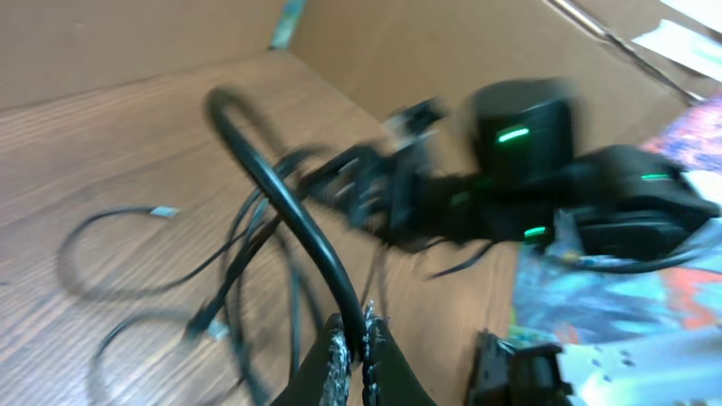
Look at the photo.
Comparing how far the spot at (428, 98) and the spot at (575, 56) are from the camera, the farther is the spot at (428, 98).
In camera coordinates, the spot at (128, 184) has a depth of 0.50 m.
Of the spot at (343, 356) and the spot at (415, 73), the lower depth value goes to the spot at (343, 356).
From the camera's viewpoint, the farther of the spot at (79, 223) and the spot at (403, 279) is the spot at (403, 279).
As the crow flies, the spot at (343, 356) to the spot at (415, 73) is 0.88 m.
